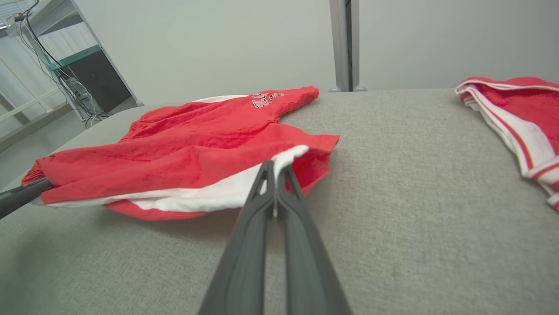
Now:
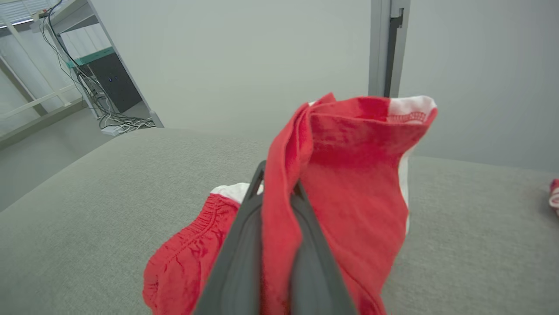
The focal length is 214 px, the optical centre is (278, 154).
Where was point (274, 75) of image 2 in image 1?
[251, 50]
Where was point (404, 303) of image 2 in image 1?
[342, 156]
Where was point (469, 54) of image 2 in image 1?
[412, 11]
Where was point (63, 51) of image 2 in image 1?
[44, 53]
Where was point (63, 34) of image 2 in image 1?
[41, 36]
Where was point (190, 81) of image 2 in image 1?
[173, 66]
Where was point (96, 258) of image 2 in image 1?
hidden
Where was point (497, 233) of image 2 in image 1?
[416, 116]
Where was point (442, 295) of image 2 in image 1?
[370, 149]
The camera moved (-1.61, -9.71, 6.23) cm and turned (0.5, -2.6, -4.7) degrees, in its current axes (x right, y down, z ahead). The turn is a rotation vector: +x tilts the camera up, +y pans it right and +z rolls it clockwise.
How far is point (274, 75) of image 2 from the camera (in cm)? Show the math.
In image 1: (251, 50)
Lens distortion: small
Without the rotation = (251, 50) rotated by (-0.5, 2.6, 4.7) degrees = (269, 51)
Parallax in y = 51 - 75 = -24 px
Pixels from centre = 51 - 154 = -103 px
Depth = (focal length * move down - pixels from centre * move ahead) / parallax = (214 * (-9.71) - (-103) * 6.23) / (-24) = (-2077.94 - (-641.69)) / (-24) = -1436.25 / (-24) = 59.8 cm
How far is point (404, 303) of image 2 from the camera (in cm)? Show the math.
In image 1: (342, 156)
Lens distortion: small
Without the rotation = (342, 156) rotated by (-0.5, 2.6, 4.7) degrees = (352, 164)
Parallax in y = 164 - 303 = -139 px
Pixels from centre = 164 - 154 = 10 px
Depth = (focal length * move down - pixels from centre * move ahead) / parallax = (214 * (-9.71) - 10 * 6.23) / (-139) = (-2077.94 - 62.3) / (-139) = -2140.24 / (-139) = 15.4 cm
